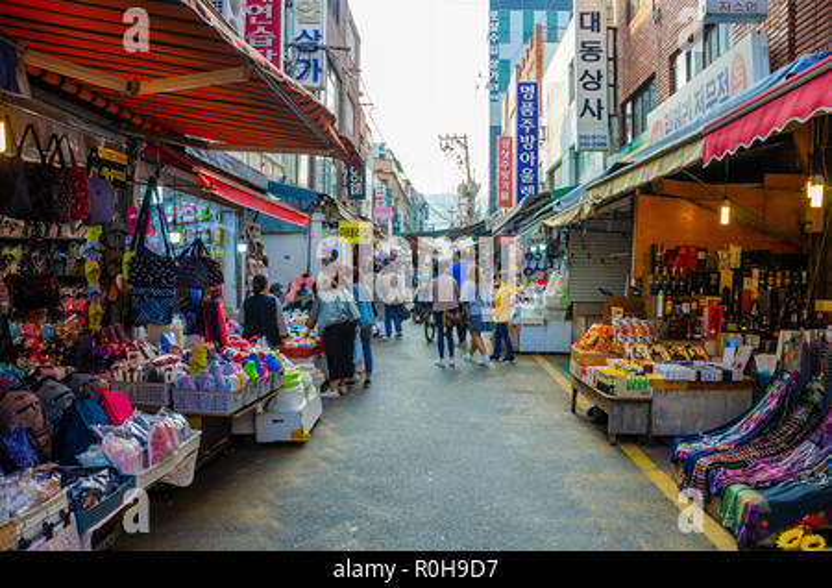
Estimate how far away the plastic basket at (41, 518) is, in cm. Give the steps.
Opposite edges: (16, 536), (68, 505)
Actual size ≈ 30.9 cm
Apparent size = √((68 - 16)² + (536 - 505)²) = 61 px
Focal length ≈ 530 px
Depth = focal length · actual size / apparent size = 530 · 30.9 / 61 = 268.5 cm
